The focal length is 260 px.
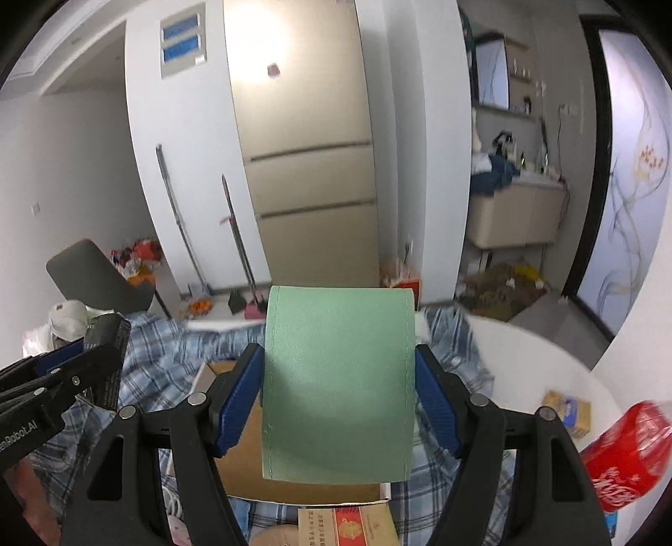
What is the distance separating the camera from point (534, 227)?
46.75 inches

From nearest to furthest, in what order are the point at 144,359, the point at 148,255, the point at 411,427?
1. the point at 411,427
2. the point at 144,359
3. the point at 148,255

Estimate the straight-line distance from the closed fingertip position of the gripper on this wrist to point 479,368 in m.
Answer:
0.251

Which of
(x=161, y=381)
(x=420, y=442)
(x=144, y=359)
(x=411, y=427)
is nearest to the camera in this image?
(x=411, y=427)

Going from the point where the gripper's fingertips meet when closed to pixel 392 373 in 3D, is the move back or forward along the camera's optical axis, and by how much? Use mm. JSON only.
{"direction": "back", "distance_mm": 22}

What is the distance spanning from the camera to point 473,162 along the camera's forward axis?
3.424ft

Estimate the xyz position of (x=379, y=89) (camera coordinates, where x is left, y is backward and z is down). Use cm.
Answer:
(-25.9, -118.1, -110.4)

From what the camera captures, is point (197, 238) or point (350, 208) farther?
point (197, 238)

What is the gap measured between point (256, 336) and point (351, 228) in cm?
78.6

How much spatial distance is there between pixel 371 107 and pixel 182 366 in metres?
1.523

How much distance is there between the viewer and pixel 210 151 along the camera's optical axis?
127.5cm

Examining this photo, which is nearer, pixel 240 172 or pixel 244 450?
pixel 244 450

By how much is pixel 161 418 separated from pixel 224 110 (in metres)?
1.602

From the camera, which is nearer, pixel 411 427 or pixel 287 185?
pixel 411 427

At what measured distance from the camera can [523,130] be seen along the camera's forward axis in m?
1.238

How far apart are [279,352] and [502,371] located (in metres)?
0.351

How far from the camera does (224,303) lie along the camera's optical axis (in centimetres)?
175.0

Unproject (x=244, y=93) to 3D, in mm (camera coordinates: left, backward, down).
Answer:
(345, -749, -712)

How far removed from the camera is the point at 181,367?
1.155ft

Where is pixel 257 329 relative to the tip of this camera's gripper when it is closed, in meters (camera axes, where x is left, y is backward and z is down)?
(0.135, -0.295, 0.049)

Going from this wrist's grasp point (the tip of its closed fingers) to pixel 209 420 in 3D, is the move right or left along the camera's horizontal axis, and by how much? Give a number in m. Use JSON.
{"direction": "left", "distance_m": 0.041}

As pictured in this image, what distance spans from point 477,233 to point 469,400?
1431 millimetres

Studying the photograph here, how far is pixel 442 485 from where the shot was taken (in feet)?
0.630

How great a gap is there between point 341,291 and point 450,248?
1.316 metres

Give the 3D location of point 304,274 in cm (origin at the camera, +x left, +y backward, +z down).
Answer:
(14.3, -121.3, -2.8)

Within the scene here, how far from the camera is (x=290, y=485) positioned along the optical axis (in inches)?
8.38

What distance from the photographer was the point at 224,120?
118.4cm
